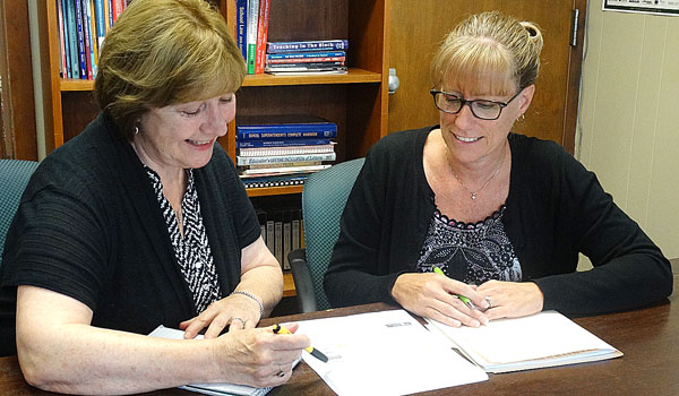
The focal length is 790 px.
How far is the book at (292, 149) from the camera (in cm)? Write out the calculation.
Opposite edges: (238, 153), (334, 147)
Real size ≈ 35.0 cm
Size in pixels = √((334 - 238)² + (153 - 147)²) = 96 px
Depth = focal length × real size / size in pixels = 790 × 35.0 / 96 = 288.0 cm
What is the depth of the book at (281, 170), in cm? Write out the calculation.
Opposite edges: (241, 173), (330, 167)
Real size ≈ 32.1 cm
Size in pixels = √((330 - 241)² + (173 - 167)²) = 89 px
Depth = focal length × real size / size in pixels = 790 × 32.1 / 89 = 284.9 cm
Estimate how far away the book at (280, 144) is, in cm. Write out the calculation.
Opposite edges: (237, 144), (334, 141)
Real size ≈ 35.4 cm
Size in pixels = √((334 - 237)² + (144 - 141)²) = 97 px
Depth = focal length × real size / size in pixels = 790 × 35.4 / 97 = 288.3 cm
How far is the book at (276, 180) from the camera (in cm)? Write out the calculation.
Opposite edges: (242, 182), (308, 178)
Real size ≈ 23.9 cm
Size in pixels = √((308 - 242)² + (182 - 178)²) = 66 px
Depth = focal length × real size / size in pixels = 790 × 23.9 / 66 = 286.1 cm
